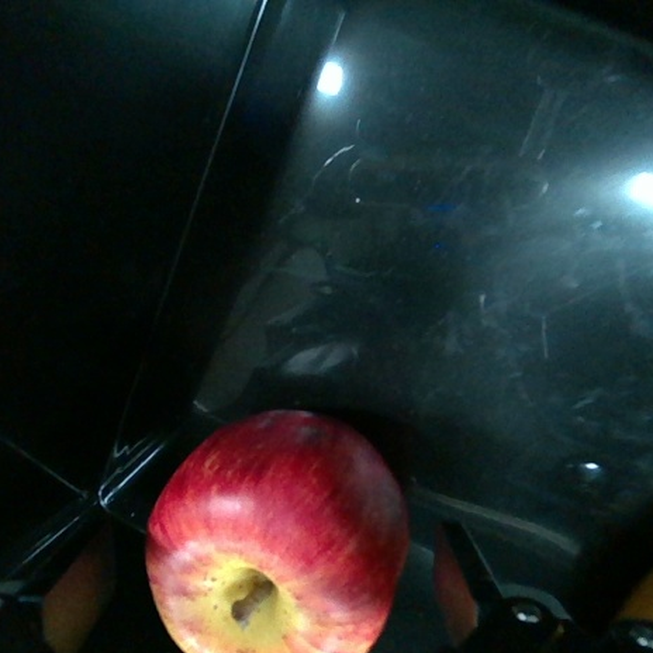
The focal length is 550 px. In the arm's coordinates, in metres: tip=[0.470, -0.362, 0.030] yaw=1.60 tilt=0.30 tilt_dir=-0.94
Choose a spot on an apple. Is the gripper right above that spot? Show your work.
Apple: pixel (277, 549)
Going straight down, the gripper lands at: (274, 550)
Error right in the image ≈ 0.012 m
Error up in the image ≈ 0.025 m
Image right, in the arm's axes = (cos(yaw), sin(yaw)) = (cos(1.60), sin(1.60)) = (-0.029, 1.000)
Image up, in the arm's axes = (-sin(yaw), cos(yaw)) = (-1.000, -0.029)
Move = error right × image right + error up × image up = 0.012 × (-0.029, 1.000) + 0.025 × (-1.000, -0.029) = (-0.025, 0.011) m
Goal = tip + move = (0.470, -0.362) + (-0.025, 0.011) = (0.445, -0.351) m
Distance to move = √((-0.025)² + 0.011²) = 0.027 m
Lined up (within 0.02 m)? 0.027 ≥ 0.02, so no
